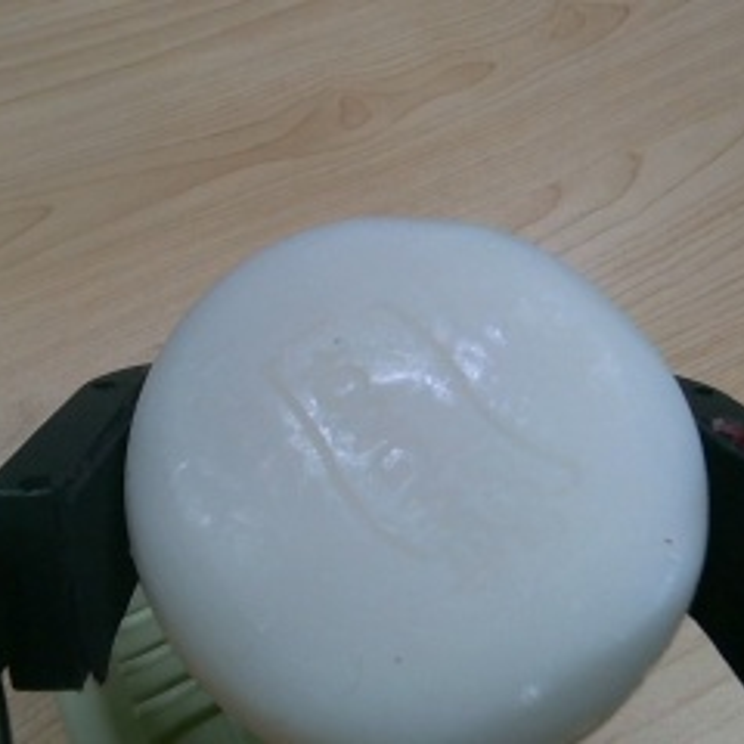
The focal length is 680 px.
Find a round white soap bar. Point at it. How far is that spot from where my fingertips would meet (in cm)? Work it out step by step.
Where the fingertips would meet: at (383, 417), depth ≈ 11.4 cm
Round white soap bar: at (420, 506), depth ≈ 6.7 cm
Ahead = object depth − fingertip depth = 6.7 − 11.4 = -4.7 cm
Right of the fingertips ≈ 0.0 cm
Down from the fingertips ≈ 0.6 cm
Straight-line distance = √(ahead² + right² + down²) = √((-4.7)² + 0.0² + 0.6²) = 4.7 cm
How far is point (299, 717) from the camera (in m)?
0.062
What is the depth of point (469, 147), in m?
0.227
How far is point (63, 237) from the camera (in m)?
0.203
